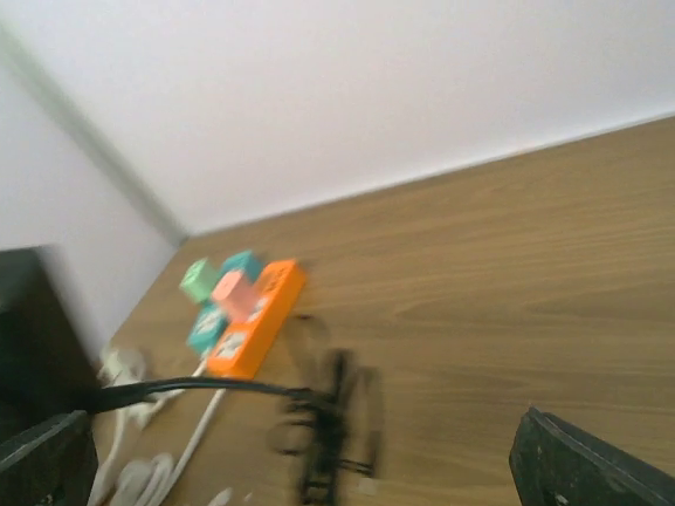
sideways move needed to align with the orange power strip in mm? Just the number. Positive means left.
62
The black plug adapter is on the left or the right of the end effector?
left
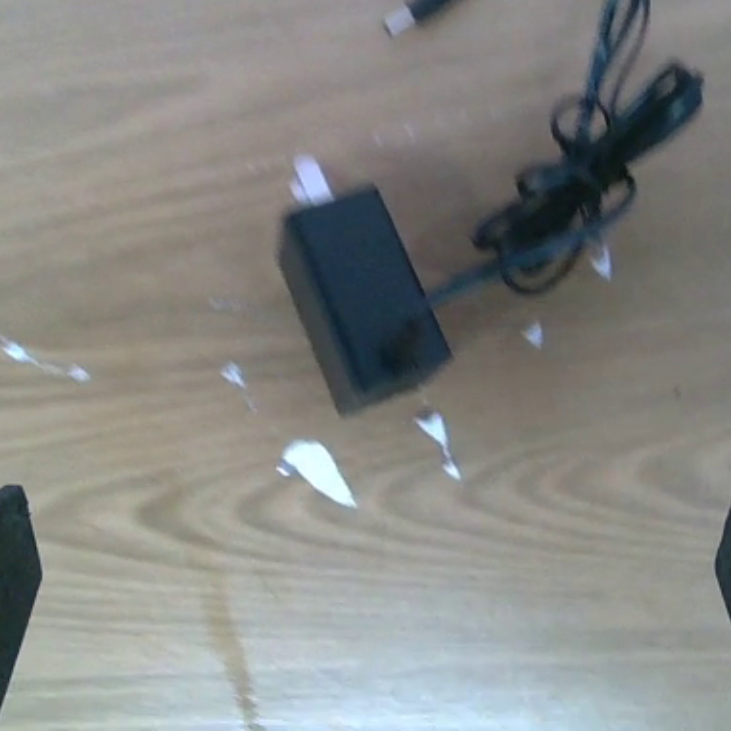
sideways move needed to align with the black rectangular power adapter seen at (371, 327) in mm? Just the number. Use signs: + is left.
2
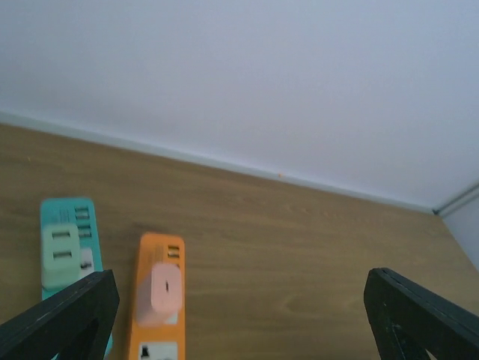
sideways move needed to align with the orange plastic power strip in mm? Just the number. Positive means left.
68
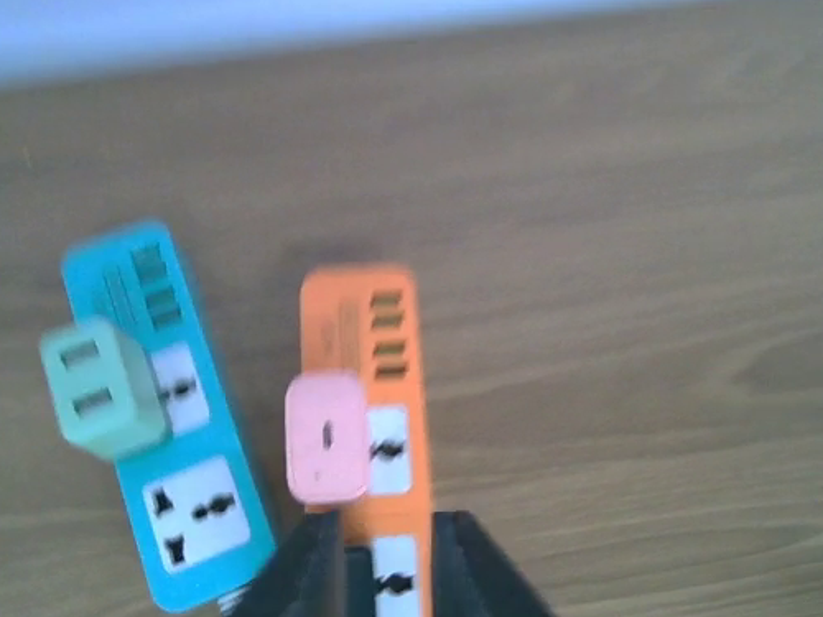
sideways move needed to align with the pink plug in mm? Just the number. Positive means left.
19
